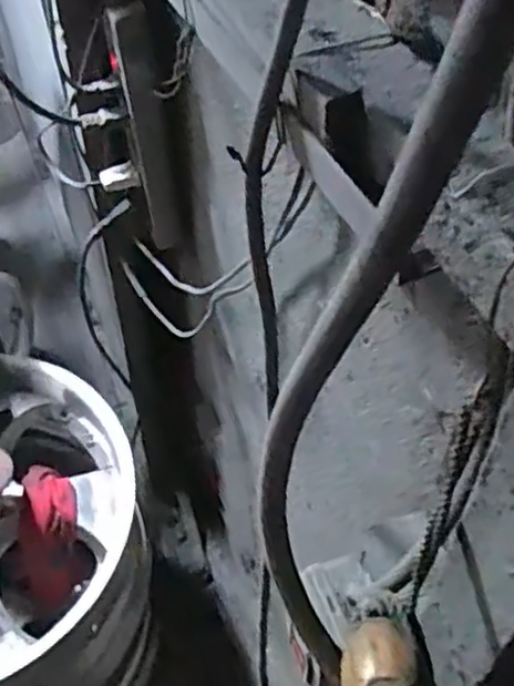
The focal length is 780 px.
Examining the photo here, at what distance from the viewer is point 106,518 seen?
1041 millimetres

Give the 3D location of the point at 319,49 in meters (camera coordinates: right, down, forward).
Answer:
(0.027, -0.130, 0.341)

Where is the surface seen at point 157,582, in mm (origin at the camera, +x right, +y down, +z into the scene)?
(-165, 387, 1285)

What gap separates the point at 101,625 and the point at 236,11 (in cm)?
80.4

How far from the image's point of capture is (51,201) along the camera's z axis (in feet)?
6.09

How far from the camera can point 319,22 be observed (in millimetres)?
351

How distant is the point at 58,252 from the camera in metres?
1.78

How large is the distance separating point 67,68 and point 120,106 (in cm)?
7.3

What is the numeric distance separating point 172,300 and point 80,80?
0.30 meters

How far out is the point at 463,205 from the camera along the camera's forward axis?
0.922 ft

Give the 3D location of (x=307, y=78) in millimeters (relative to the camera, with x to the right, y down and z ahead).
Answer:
(21, -113, 330)

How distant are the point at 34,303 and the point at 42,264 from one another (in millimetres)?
93

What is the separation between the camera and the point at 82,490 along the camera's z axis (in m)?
0.99

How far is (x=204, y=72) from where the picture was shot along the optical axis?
60.9 centimetres

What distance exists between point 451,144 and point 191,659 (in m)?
1.16

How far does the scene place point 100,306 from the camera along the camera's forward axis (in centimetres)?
148.6

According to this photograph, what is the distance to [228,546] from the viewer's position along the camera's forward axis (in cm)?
129.8
